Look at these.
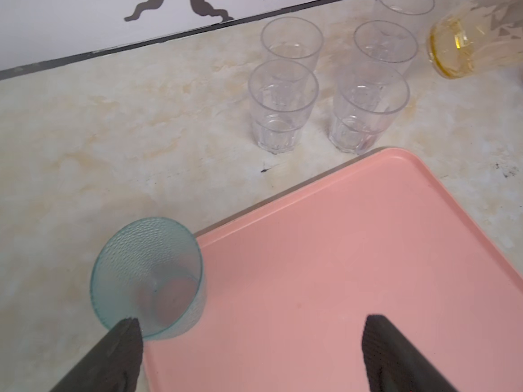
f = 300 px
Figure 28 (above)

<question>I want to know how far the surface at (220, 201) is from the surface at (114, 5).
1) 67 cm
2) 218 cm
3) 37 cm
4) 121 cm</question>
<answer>3</answer>
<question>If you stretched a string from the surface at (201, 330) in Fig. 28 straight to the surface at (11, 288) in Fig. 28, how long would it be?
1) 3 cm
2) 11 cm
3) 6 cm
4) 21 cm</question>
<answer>4</answer>
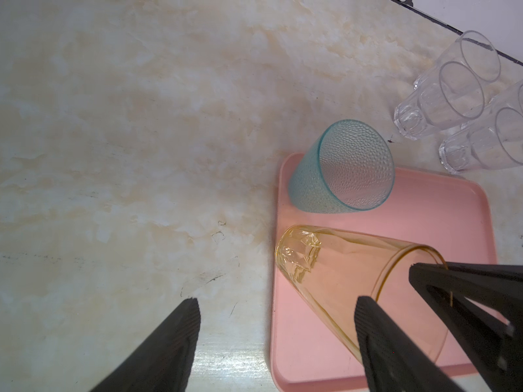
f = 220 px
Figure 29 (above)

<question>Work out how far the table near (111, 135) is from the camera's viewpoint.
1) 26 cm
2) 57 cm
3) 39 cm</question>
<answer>1</answer>
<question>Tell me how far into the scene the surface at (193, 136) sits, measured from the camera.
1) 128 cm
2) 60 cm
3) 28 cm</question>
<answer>3</answer>
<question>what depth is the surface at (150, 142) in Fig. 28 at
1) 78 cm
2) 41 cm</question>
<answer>2</answer>
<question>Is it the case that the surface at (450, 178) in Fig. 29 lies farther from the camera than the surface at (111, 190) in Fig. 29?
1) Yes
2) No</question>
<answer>1</answer>
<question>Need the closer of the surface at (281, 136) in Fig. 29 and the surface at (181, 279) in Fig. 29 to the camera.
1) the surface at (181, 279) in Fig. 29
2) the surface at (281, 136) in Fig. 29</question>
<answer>1</answer>
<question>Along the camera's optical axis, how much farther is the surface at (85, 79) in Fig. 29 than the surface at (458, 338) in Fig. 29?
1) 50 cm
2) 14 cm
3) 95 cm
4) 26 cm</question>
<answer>2</answer>
